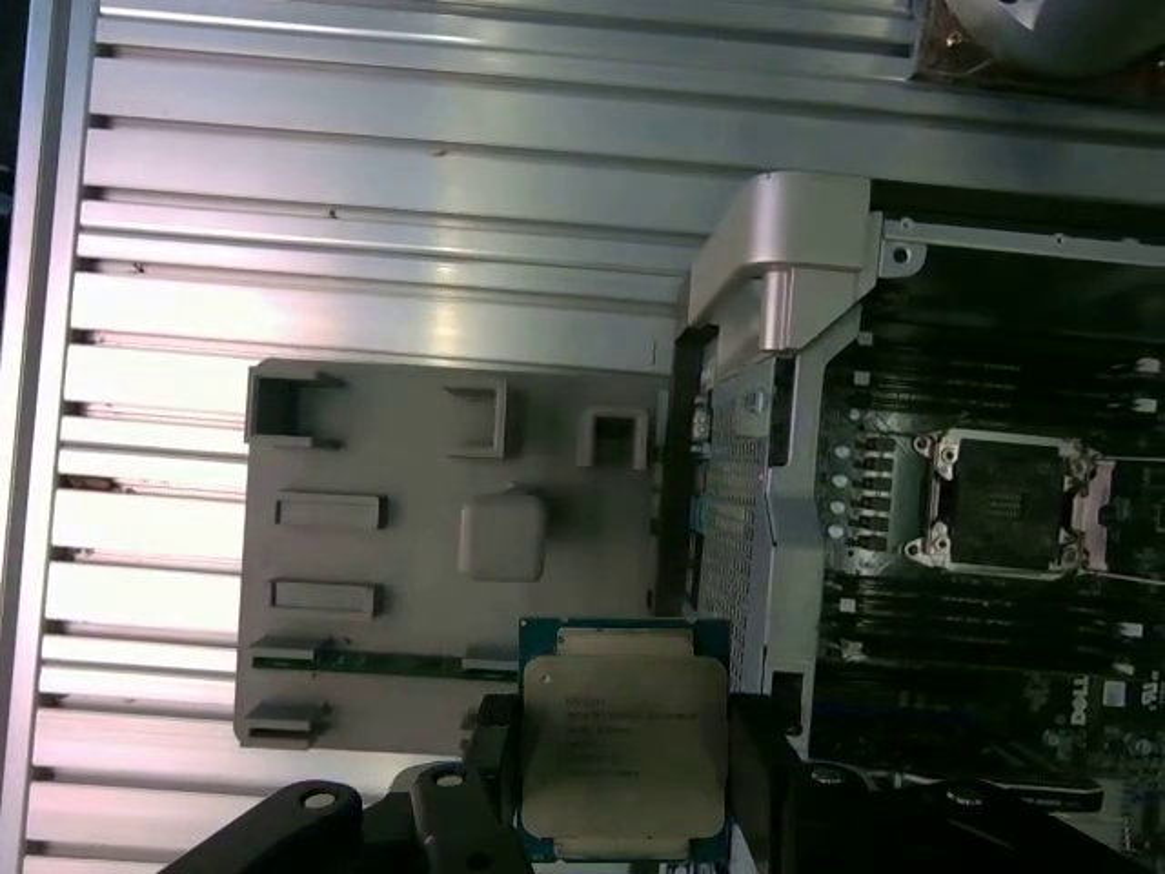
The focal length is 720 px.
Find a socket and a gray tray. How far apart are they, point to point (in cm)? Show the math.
Socket: pixel (1002, 497), depth ≈ 37.8 cm
Gray tray: pixel (403, 599), depth ≈ 38.4 cm
Difference in the image plane ≈ 32.2 cm
Depth difference = 38.4 - 37.8 = 0.6 cm
Distance = √(difference in the image plane² + depth difference²) = √(32.2² + 0.6²) = 32.2 cm
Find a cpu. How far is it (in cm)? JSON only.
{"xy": [627, 751], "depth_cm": 14.9}
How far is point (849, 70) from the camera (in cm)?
40.2
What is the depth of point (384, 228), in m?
0.395
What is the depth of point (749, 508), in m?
0.260
